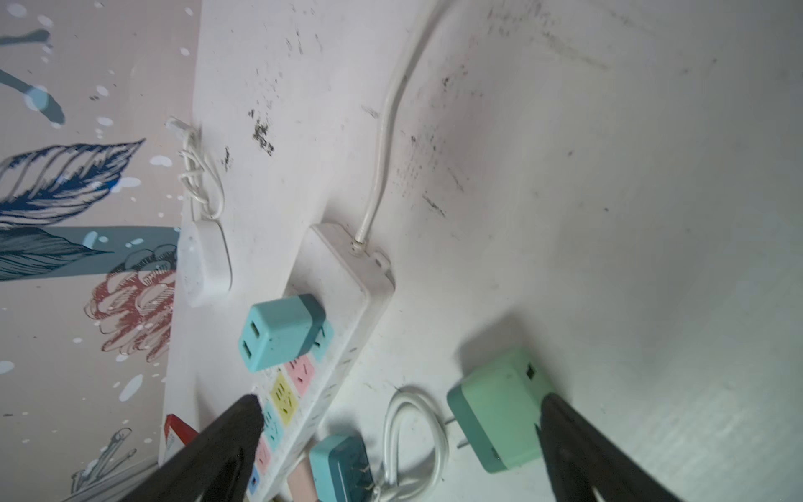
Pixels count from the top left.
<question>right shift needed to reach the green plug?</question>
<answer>Yes.</answer>
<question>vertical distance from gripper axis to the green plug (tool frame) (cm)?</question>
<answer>3.8 centimeters down in the wrist view.</answer>
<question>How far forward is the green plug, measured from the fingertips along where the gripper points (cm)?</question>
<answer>2.6 centimeters along the approach axis.</answer>
